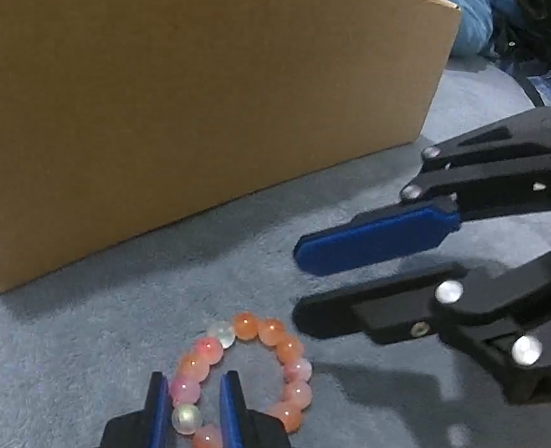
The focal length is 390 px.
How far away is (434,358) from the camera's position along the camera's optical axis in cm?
14.8

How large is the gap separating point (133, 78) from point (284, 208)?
0.336 feet

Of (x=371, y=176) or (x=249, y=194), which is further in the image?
(x=371, y=176)

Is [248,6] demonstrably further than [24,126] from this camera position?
Yes

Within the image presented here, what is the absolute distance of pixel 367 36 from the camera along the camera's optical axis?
0.569 ft

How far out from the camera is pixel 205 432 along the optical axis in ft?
0.347

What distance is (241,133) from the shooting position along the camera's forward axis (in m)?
0.166

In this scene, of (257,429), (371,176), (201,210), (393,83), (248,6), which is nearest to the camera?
(257,429)

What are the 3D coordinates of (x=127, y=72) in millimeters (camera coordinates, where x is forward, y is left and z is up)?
(113, 44, 50)

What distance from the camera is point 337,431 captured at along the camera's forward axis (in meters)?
0.119

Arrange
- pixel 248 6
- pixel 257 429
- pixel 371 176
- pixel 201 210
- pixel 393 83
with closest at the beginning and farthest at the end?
1. pixel 257 429
2. pixel 248 6
3. pixel 201 210
4. pixel 393 83
5. pixel 371 176

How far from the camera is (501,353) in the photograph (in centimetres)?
8.1

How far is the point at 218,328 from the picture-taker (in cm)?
13.8

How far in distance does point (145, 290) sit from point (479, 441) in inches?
5.80

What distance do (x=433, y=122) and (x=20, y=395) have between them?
1.194ft

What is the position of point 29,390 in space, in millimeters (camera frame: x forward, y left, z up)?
(104, 81, -54)

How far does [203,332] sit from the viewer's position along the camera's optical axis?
13.7 centimetres

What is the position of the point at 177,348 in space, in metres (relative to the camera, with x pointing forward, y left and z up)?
(0.130, 0.034, -0.043)

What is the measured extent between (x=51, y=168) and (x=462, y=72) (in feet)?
1.920

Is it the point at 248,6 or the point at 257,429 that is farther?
the point at 248,6

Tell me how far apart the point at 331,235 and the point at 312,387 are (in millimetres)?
53

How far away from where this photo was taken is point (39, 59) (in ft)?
0.296

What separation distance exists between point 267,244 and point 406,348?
0.075 meters
